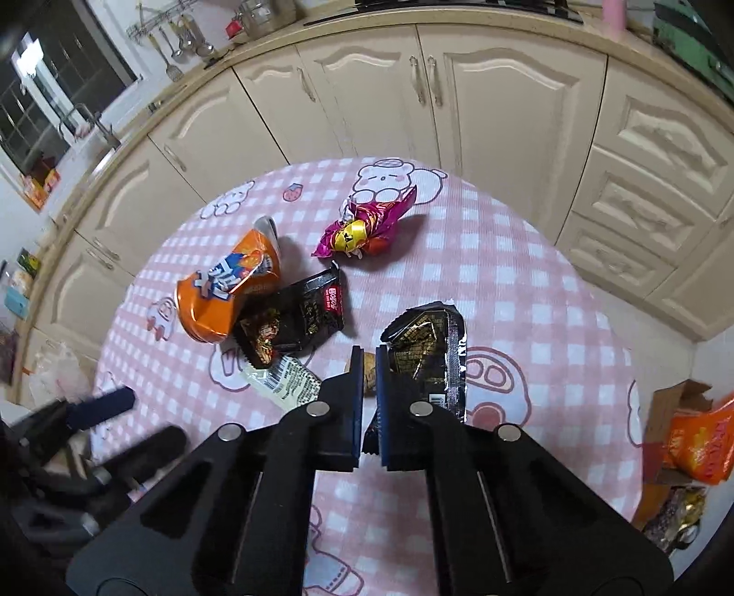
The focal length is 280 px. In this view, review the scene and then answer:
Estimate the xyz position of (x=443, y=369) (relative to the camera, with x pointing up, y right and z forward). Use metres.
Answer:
(-0.048, 0.041, 0.148)

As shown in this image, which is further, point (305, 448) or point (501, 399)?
point (501, 399)

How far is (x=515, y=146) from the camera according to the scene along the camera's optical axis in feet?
1.872

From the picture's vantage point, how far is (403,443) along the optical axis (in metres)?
0.068

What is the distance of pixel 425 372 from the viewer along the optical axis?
0.144m

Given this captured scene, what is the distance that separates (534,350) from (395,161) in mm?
197

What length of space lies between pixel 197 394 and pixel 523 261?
26.1 centimetres

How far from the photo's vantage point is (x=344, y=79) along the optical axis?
0.664m

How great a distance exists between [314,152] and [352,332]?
3.629ft

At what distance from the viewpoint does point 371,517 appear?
0.119 meters

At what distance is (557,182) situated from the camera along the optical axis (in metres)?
0.569

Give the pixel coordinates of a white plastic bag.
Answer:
(55,372)

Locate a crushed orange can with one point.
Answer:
(225,289)

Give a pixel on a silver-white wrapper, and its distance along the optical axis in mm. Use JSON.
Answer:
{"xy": [285, 381], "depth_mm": 172}

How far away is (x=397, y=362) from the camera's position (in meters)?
0.144

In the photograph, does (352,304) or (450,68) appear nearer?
(352,304)

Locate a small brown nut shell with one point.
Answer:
(369, 374)

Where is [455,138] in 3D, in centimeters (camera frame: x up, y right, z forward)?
(38.4, 23.0, 66.4)

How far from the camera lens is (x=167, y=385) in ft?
0.650

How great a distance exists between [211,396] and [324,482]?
0.110m

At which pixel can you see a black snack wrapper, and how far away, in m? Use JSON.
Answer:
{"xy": [294, 321], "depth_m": 0.182}
